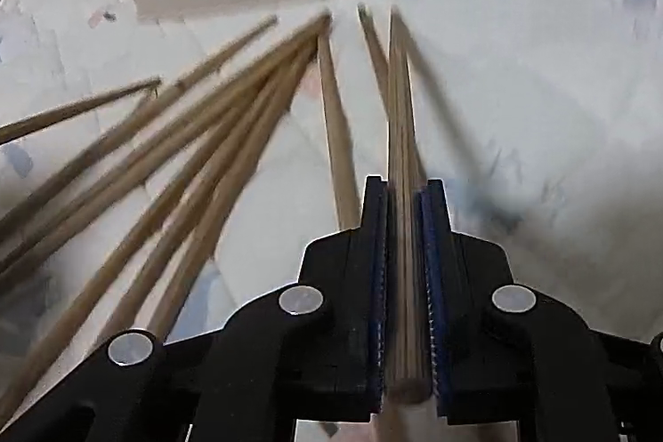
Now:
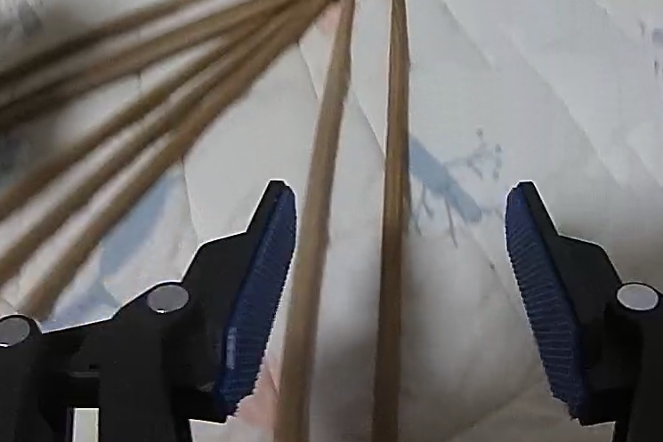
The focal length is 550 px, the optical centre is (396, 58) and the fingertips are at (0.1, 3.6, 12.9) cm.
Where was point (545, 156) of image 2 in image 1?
[561, 145]
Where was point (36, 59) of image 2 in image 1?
[37, 195]
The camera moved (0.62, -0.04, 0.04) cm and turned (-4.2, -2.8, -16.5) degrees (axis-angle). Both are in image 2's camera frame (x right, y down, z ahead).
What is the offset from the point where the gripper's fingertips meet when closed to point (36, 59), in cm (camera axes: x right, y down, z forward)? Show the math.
Match in image 1: (37, 195)
Lens distortion: too large to triangulate
Depth ~ 24.7 cm
Right of the camera ~ -19.2 cm
Down from the camera ~ 0.1 cm
From the fingertips = (right, down, depth) - fingertips = (-19.2, 0.1, 24.7) - (0.1, 3.6, 12.9) = (-19.3, -3.5, 11.8) cm
Would the fingertips close on that exact spot? no
